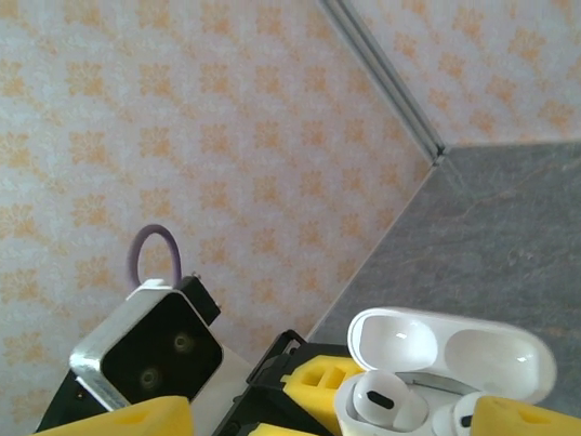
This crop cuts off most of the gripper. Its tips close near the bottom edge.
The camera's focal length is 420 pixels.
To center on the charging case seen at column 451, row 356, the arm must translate right.
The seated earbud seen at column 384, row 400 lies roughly 2.9 centimetres from the fingertips.
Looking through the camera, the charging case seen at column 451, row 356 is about 12.4 centimetres away.
